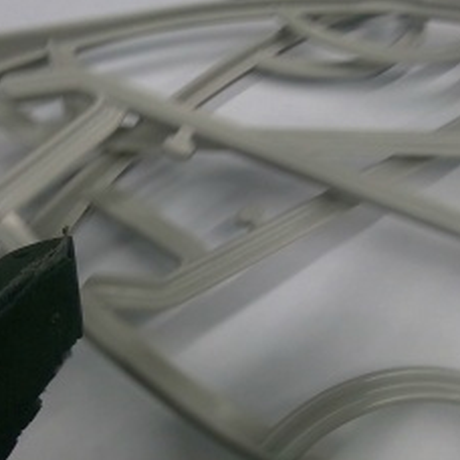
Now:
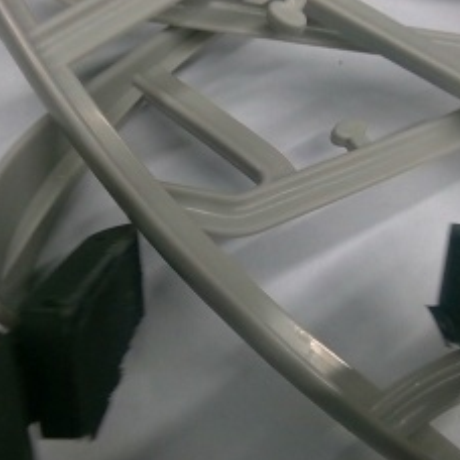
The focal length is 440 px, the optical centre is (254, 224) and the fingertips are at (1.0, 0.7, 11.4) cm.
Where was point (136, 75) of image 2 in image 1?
[82, 191]
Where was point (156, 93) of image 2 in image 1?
[98, 203]
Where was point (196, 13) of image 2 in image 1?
[125, 139]
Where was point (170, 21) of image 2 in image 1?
[105, 146]
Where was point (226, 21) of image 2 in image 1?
[148, 142]
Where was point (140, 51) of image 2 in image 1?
[85, 171]
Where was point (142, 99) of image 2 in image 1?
[89, 208]
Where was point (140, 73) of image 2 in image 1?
[85, 188]
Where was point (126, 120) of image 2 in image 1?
[78, 225]
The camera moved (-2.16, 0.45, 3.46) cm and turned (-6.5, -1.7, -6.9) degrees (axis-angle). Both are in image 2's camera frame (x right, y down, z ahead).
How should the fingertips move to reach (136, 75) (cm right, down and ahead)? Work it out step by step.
Same point in image 1: (82, 191)
Lens distortion: small
Without the rotation = (82, 191) rotated by (6.5, 1.7, 6.9) degrees = (102, 121)
Disparity in y = 121 − 75 = 46 px
Pixels from centre = 121 − 224 = -103 px
Depth = (focal length × move down − pixels from centre × move ahead) ÷ disparity = (440 × 0.45 − (-103) × 3.46) ÷ 46 = (198 − (-356.38)) ÷ 46 = 554.38 ÷ 46 = 12.1 cm
Right of the camera = (x − centre x) × depth ÷ focal length = (136 − 254) × 12.1 ÷ 440 = -3.2 cm
Down from the camera = (y − centre y) × depth ÷ focal length = (75 − 224) × 12.1 ÷ 440 = -4.1 cm
Offset = (right, down, depth) − fingertips = (-3.2, -4.1, 12.1) − (1.0, 0.7, 11.4) = (-4.2, -4.8, 0.7) cm
Between the fingers? no
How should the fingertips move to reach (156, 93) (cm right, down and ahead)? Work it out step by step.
Same point in image 1: (98, 203)
Lens distortion: small
Without the rotation = (98, 203) rotated by (6.5, 1.7, 6.9) degrees = (117, 135)
Disparity in y = 135 − 93 = 42 px
Pixels from centre = 135 − 224 = -89 px
Depth = (focal length × move down − pixels from centre × move ahead) ÷ disparity = (440 × 0.45 − (-89) × 3.46) ÷ 42 = (198 − (-307.94)) ÷ 42 = 505.94 ÷ 42 = 12.0 cm
Right of the camera = (x − centre x) × depth ÷ focal length = (156 − 254) × 12.0 ÷ 440 = -2.7 cm
Down from the camera = (y − centre y) × depth ÷ focal length = (93 − 224) × 12.0 ÷ 440 = -3.6 cm
Offset = (right, down, depth) − fingertips = (-2.7, -3.6, 12.0) − (1.0, 0.7, 11.4) = (-3.7, -4.3, 0.6) cm
Between the fingers? no
